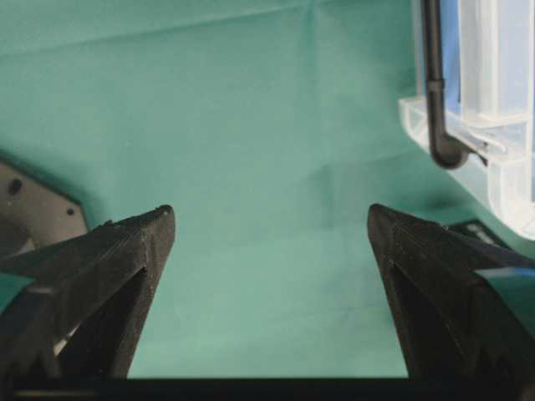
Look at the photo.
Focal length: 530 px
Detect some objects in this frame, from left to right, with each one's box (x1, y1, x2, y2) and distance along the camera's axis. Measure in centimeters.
clear plastic box: [400, 0, 535, 240]; 22.4 cm
black plastic object: [421, 0, 470, 169]; 28.4 cm

